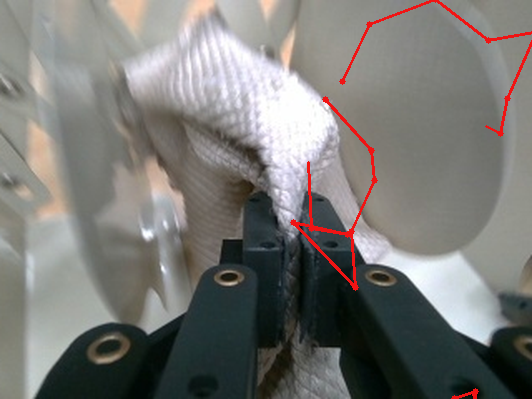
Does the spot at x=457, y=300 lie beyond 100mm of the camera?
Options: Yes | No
Yes
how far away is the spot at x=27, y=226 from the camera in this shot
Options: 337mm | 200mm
200mm
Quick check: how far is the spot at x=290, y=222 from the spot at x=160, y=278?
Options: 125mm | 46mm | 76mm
125mm
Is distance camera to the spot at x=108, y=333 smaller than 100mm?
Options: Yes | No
Yes
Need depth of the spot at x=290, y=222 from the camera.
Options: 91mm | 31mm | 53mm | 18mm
91mm
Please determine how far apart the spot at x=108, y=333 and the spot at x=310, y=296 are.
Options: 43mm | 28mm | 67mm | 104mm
43mm
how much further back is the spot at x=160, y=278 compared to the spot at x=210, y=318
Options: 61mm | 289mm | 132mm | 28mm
132mm
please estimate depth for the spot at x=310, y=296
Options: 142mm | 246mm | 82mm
82mm
